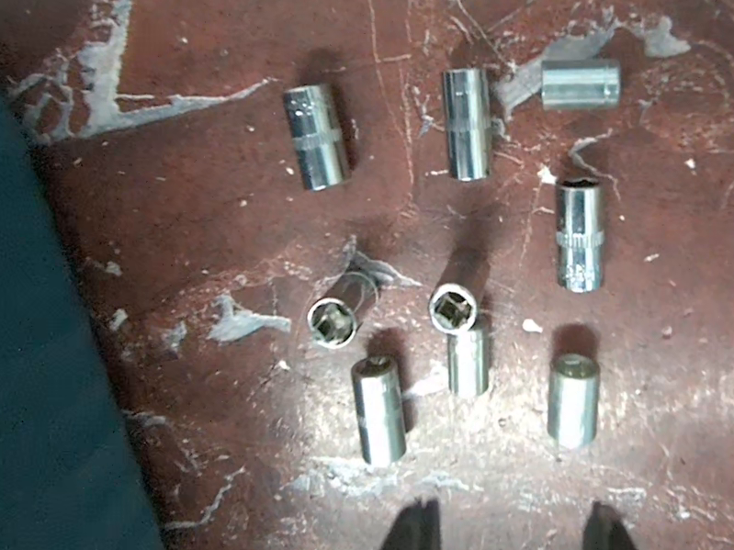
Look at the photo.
Question: Please tell me the depth of pixel column 559, row 73 as seen from the camera. Give it in millimeters. Reply in plain English.
Answer: About 138 millimetres.

Question: What is the distance between the camera and pixel column 86, row 96? Give it in millimeters. Reply in plain English.
Answer: Looks like 191 millimetres.

Question: distance pixel column 695, row 150 and pixel column 26, row 109
Give it in millimeters. Reply in plain English.
Answer: They're about 187 millimetres apart.

